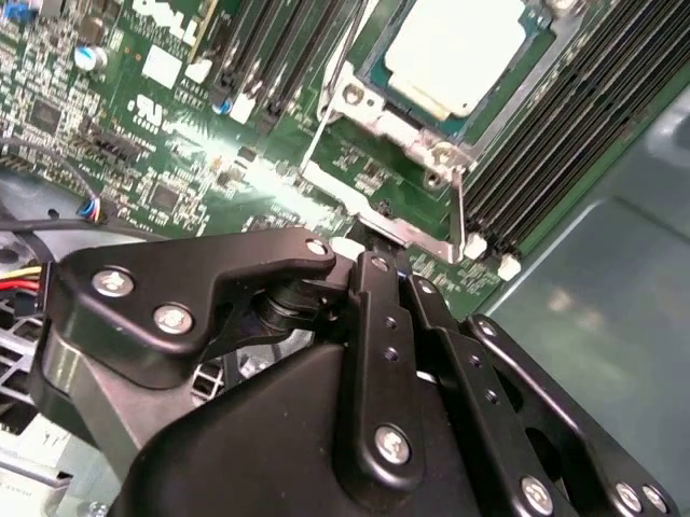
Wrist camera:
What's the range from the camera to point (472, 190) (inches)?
7.6
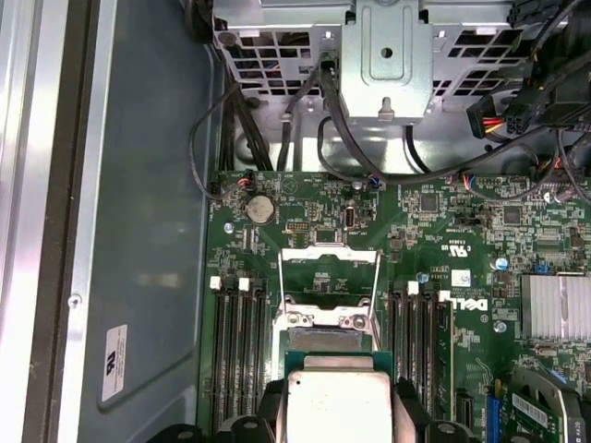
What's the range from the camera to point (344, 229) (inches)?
10.5
